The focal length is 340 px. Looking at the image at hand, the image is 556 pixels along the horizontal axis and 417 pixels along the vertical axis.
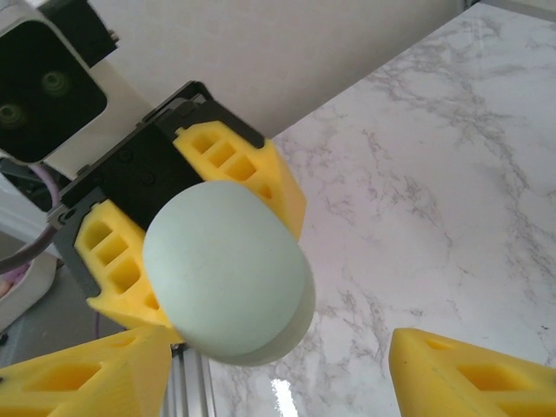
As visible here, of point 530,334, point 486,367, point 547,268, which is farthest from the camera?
point 547,268

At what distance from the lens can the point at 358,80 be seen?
2.504ft

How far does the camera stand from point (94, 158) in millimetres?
163

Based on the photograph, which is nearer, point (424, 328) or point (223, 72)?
point (424, 328)

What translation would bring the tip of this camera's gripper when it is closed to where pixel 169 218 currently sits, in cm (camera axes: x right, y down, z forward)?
(-3.4, -3.3, 1.3)

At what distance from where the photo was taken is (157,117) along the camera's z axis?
6.11 inches

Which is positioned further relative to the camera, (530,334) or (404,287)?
(404,287)

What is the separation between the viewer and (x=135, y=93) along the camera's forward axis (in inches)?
6.28

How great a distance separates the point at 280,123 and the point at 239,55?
17.6 cm

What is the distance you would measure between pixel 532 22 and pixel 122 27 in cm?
67.5

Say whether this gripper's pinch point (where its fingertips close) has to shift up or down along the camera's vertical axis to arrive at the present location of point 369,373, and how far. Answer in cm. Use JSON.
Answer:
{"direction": "down", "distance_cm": 14.0}

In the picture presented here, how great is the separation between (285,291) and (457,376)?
40mm

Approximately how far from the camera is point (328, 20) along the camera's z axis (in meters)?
0.664

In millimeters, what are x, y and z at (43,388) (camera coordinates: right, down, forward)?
(-45, 34, 65)

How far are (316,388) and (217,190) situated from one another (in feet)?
1.150

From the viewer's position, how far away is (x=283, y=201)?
0.115 metres

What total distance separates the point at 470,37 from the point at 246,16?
1.324 ft

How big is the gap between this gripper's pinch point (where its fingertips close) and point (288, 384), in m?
0.352

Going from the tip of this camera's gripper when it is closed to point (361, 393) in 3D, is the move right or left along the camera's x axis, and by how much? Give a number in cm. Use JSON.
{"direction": "right", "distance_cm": 8.8}

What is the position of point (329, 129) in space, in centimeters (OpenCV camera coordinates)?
(9.7, -15.3, 64.7)

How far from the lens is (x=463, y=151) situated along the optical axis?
0.474m

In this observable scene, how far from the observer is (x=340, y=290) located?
44.1 centimetres

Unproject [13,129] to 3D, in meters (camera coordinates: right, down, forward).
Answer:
(-0.092, -0.028, 0.118)

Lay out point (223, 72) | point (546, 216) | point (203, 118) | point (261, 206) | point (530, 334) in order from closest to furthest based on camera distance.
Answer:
1. point (261, 206)
2. point (203, 118)
3. point (530, 334)
4. point (546, 216)
5. point (223, 72)

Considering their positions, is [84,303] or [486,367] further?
[84,303]

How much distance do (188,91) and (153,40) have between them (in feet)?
1.697

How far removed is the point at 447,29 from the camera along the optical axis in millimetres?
653
